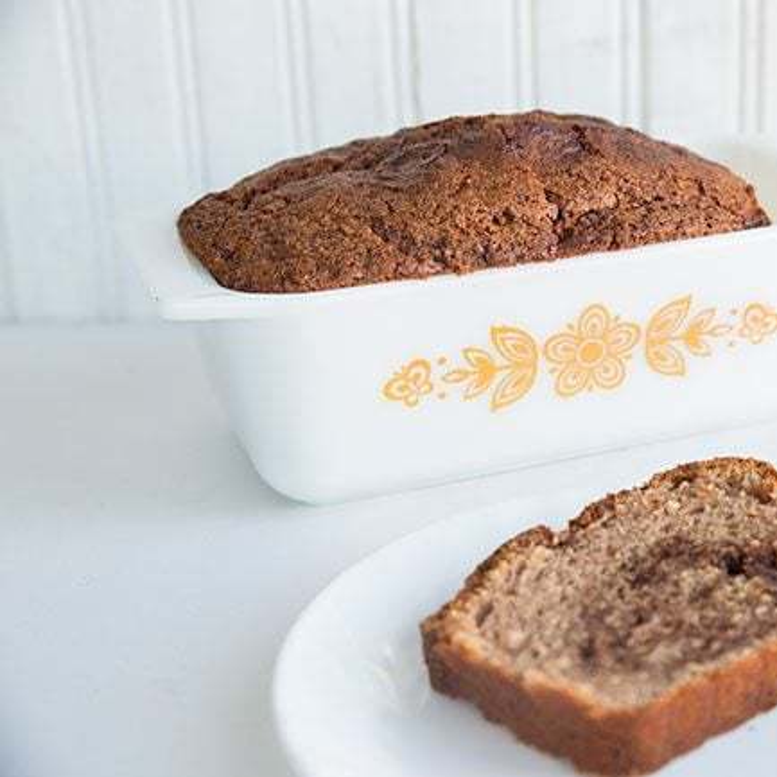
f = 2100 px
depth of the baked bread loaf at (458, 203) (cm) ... 67
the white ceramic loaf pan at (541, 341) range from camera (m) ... 0.67
